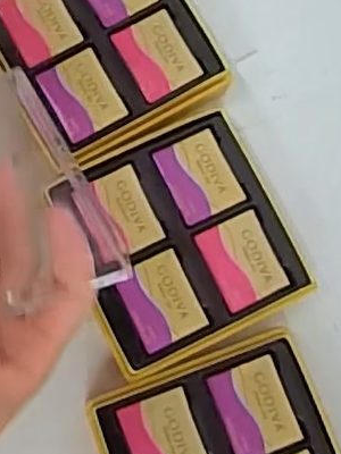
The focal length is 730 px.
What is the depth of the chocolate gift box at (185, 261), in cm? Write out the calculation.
Endpoints: (125, 150), (221, 341)
True size ≈ 10.2 cm
Size in pixels = √((221 - 125)² + (341 - 150)²) = 214 px
Distance from the camera = focal length · true size / size in pixels = 730 · 10.2 / 214 = 34.8 cm
